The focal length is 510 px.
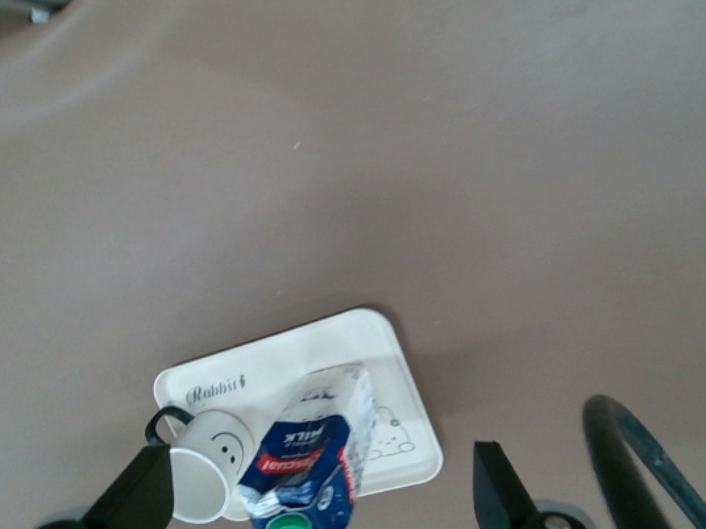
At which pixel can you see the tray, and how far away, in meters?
[315, 349], 0.565 meters

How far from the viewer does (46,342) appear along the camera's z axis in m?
0.64

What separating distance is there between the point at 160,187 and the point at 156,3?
0.18 metres

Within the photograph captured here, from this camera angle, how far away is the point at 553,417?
1.776 ft

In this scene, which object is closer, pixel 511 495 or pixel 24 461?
pixel 511 495

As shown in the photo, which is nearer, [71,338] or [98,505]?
[98,505]

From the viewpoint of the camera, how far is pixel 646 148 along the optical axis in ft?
1.49

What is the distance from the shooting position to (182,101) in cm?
52.2

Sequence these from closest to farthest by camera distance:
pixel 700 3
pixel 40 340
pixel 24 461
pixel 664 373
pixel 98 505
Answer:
pixel 98 505 < pixel 700 3 < pixel 664 373 < pixel 40 340 < pixel 24 461

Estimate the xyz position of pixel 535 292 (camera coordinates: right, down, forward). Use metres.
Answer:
(0.183, 0.028, 0.508)

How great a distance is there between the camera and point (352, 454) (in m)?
0.44

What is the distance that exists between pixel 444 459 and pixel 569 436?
13.9cm

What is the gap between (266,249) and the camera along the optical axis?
0.55m

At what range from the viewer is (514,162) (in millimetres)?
478

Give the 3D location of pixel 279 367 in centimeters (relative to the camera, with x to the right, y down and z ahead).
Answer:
(-8.3, 11.8, 58.0)

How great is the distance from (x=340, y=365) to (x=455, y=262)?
17.0 cm

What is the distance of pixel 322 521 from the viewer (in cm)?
38.6

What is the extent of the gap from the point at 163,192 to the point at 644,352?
1.724 feet
